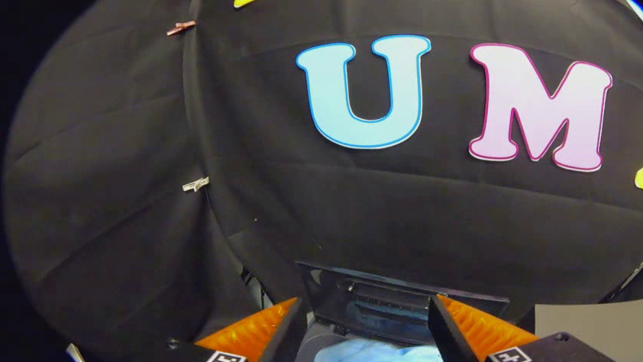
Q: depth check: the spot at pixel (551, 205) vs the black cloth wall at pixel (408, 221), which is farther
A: The black cloth wall at pixel (408, 221) sits farther back.
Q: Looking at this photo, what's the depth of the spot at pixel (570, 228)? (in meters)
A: Somewhere near 0.394 m.
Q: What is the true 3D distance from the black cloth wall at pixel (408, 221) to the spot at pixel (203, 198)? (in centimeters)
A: About 77.0 cm.
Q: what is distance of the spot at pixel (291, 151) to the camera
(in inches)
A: Roughly 28.6 in.
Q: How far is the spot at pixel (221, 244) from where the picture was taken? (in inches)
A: Depth: 40.3 in.
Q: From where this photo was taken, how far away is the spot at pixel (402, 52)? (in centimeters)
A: 45.9 cm.
